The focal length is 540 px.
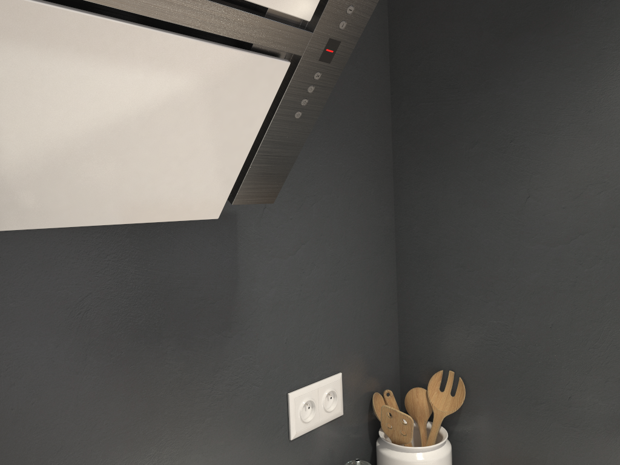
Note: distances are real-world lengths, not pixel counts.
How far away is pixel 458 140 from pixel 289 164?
1.52 ft

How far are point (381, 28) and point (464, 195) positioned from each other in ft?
1.32

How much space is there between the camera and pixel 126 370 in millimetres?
724

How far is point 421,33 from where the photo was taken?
1119 mm

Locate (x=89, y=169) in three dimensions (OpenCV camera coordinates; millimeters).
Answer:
(-231, -66, 563)

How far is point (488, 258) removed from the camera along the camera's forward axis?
105 centimetres

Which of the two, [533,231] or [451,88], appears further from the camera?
[451,88]

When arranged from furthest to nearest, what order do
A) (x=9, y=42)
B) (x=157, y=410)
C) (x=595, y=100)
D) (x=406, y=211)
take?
(x=406, y=211)
(x=595, y=100)
(x=157, y=410)
(x=9, y=42)

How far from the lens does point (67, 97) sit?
49 cm

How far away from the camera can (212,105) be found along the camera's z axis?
606 mm

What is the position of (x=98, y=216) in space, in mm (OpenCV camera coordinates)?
(-242, -18, 613)

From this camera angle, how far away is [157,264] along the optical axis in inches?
29.8

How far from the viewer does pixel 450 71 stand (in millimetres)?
1081

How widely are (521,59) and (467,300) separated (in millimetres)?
471

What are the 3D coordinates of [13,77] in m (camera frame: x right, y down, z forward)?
(-0.25, -0.13, 0.45)

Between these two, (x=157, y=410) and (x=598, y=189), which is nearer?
(x=157, y=410)

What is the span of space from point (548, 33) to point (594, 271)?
1.39 ft

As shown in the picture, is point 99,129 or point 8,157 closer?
point 8,157

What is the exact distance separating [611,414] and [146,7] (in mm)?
947

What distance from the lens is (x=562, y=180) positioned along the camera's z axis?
0.95 m

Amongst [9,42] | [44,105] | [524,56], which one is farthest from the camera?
[524,56]

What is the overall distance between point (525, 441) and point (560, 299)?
29 centimetres

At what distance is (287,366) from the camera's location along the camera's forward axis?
95 centimetres
